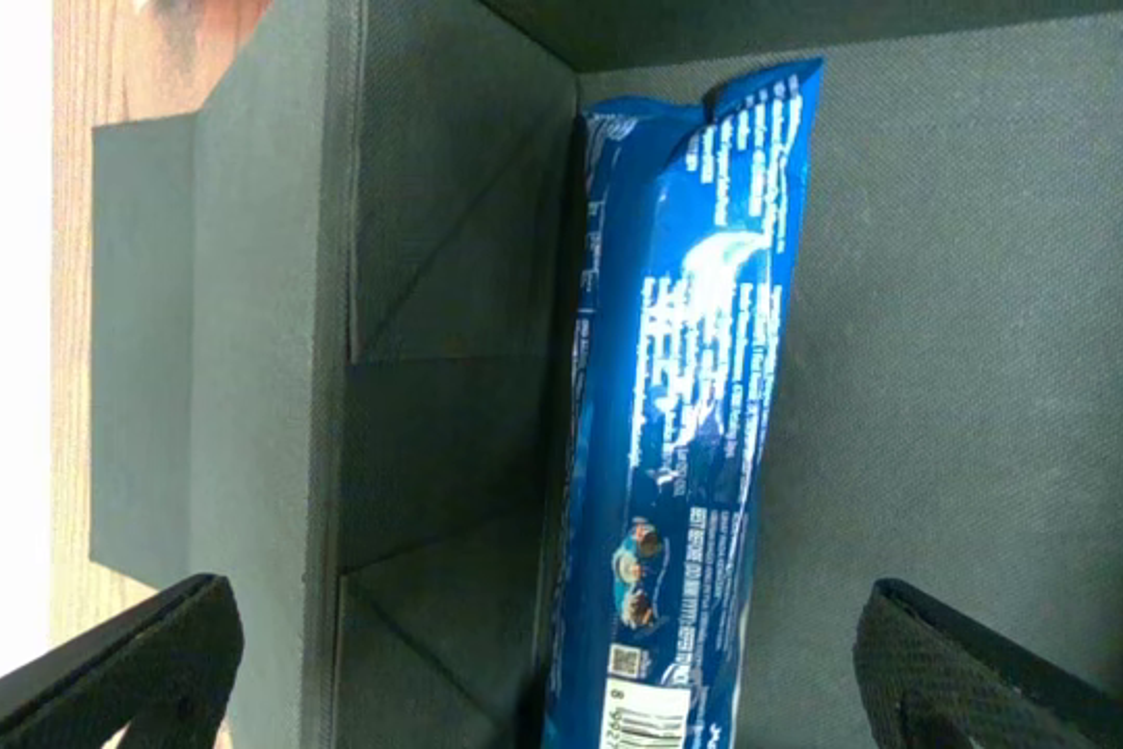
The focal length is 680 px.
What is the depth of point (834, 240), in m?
0.15
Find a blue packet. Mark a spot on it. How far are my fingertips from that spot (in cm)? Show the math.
Where the fingertips would meet: at (534, 613), depth ≈ 9.5 cm
Blue packet: at (695, 167), depth ≈ 13.1 cm
Ahead = object depth - fingertip depth = 13.1 - 9.5 = 3.6 cm
Right of the fingertips ≈ 3.1 cm
Down from the fingertips ≈ -7.4 cm
Distance = sqrt(ahead^2 + right^2 + down^2) = sqrt(3.6^2 + 3.1^2 + (-7.4)^2) = 8.8 cm
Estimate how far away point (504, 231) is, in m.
0.15
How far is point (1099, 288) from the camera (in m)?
0.13
